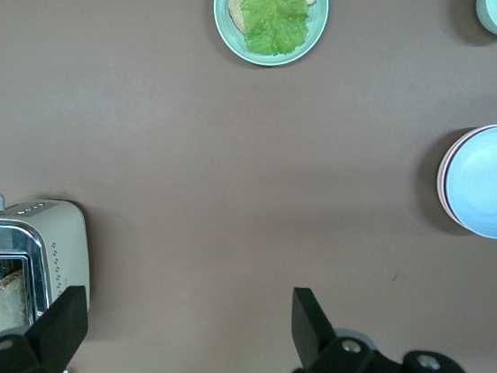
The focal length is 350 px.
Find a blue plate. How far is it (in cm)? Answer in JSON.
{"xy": [472, 172], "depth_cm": 63.4}
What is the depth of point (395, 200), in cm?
66.2
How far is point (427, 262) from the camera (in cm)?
67.6
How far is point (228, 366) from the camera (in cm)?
71.0
